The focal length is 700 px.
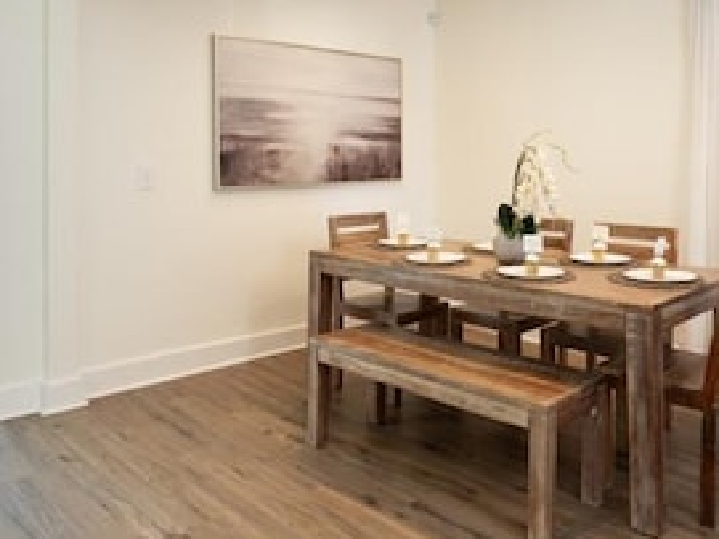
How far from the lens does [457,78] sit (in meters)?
5.22

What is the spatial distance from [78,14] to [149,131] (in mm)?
709

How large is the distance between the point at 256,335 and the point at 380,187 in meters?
1.41

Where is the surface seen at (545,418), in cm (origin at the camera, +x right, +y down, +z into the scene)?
(62, 47, 235)

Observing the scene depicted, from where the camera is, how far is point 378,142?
16.6 feet

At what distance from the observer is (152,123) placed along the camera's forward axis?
4016 millimetres

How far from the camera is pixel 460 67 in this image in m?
5.18

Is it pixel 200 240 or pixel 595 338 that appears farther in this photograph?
pixel 200 240

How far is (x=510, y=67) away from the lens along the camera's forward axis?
4.81m

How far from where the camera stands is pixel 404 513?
2.68 metres

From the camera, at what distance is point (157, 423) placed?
11.8 ft

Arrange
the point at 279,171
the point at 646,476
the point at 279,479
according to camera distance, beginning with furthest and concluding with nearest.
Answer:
the point at 279,171 → the point at 279,479 → the point at 646,476

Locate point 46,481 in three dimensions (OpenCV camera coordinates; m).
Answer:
(-1.17, 0.78, 3.06)

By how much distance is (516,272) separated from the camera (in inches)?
113

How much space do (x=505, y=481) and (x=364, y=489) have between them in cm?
55

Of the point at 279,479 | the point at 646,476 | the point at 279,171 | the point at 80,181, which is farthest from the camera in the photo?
the point at 279,171

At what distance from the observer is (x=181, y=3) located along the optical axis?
3.98 meters

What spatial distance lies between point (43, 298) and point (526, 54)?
10.8 ft

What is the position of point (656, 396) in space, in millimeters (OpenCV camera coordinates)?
(1009, 417, 2361)

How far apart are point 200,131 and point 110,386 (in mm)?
1457

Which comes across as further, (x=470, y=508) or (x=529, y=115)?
(x=529, y=115)

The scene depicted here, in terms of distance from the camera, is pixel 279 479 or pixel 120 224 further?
pixel 120 224

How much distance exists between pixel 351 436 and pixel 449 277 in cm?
93
